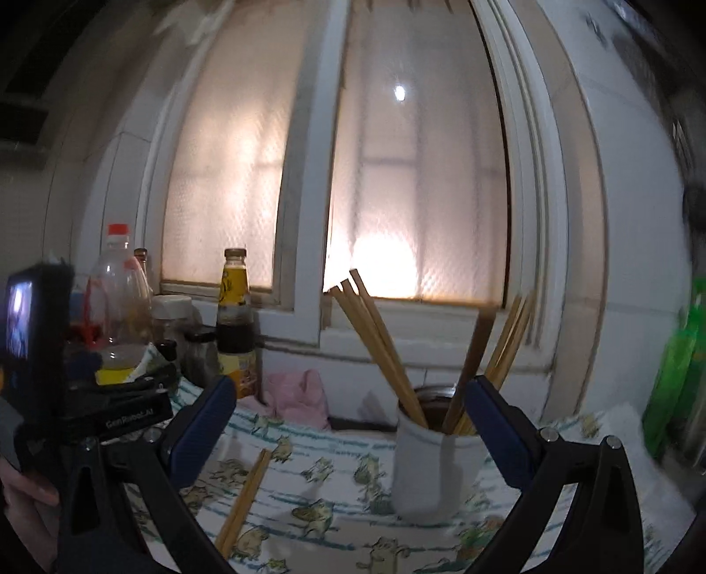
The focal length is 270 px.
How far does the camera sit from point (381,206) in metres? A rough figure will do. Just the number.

0.44

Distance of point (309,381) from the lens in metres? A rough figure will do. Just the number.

0.37

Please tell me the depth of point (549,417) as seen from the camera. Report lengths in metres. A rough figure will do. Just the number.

0.29

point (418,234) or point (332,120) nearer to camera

point (332,120)

